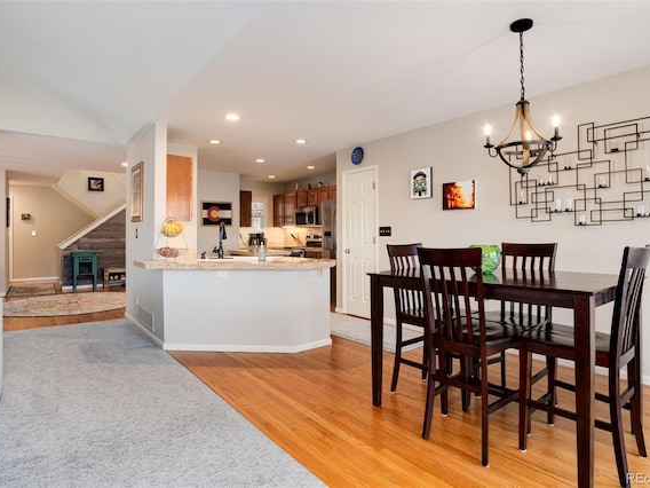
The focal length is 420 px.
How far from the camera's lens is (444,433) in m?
2.30

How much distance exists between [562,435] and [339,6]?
103 inches

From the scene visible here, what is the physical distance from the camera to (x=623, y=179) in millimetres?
3107

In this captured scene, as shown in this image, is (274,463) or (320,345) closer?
(274,463)

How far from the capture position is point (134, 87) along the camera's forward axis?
3797mm

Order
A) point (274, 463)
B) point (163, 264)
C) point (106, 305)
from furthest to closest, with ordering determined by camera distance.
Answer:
point (106, 305), point (163, 264), point (274, 463)

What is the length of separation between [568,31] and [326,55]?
4.89 feet

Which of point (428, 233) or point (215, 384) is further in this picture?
point (428, 233)

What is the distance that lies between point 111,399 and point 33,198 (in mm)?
8770

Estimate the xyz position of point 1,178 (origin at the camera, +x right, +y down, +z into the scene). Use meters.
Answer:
(-5.41, -1.10, 7.13)

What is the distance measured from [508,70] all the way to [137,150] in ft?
13.3

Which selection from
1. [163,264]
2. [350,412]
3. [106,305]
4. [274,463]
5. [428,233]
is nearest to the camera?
[274,463]

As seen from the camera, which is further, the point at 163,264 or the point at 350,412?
the point at 163,264

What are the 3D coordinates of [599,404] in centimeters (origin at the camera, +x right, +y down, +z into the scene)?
(177, 104, 266)

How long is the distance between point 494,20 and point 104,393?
3432 millimetres

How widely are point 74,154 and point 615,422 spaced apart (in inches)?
252

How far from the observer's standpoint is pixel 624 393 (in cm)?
197

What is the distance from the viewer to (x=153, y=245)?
14.6 feet

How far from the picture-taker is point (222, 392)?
2.91 m

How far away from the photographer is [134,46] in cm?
317

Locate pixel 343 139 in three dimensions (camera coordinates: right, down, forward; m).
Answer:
(0.23, -1.28, 5.13)

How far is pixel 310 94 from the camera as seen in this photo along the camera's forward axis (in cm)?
355

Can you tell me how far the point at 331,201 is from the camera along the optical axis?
687cm
